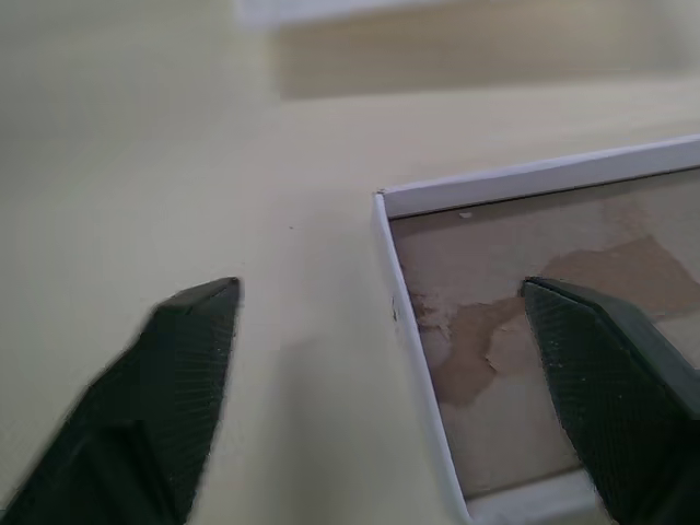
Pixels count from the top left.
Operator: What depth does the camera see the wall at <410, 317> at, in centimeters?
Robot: 11.4
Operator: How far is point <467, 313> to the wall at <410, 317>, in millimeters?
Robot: 21
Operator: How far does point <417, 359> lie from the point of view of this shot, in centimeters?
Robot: 11.2
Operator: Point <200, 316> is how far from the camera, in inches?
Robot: 3.1
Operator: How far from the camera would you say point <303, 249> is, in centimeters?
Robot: 13.4
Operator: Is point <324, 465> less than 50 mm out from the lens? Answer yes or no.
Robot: No
